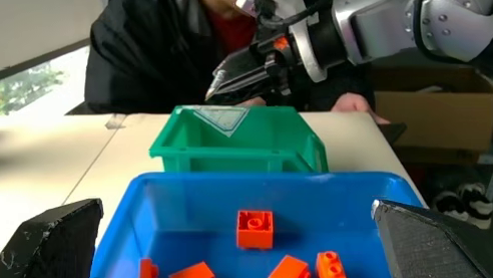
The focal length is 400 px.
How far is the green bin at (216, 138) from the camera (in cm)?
41.7
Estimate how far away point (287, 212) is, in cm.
34.1
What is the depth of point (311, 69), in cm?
33.6
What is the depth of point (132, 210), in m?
0.309
